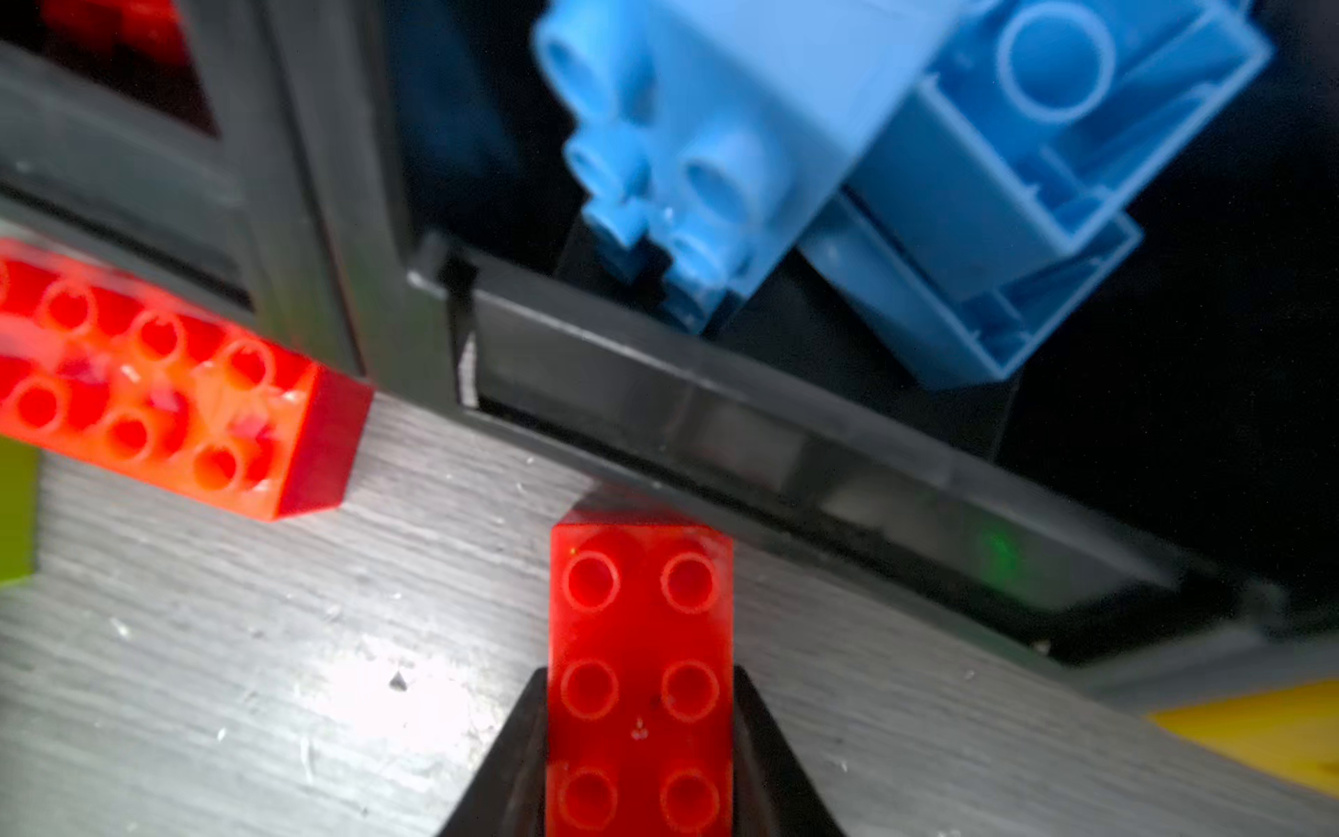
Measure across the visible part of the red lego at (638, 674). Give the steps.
True size ~ 3.0 cm
Endpoints: (549, 674), (731, 674)
Apparent size = 731 - 549 = 182 px
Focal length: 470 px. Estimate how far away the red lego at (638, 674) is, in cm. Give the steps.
Depth = focal length * true size / apparent size = 470 * 3.0 / 182 = 7.7 cm
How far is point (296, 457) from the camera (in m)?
0.085
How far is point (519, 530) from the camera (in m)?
0.100
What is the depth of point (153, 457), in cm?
8.1
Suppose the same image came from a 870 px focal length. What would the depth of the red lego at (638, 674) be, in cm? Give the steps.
Depth = focal length * true size / apparent size = 870 * 3.0 / 182 = 14.3 cm
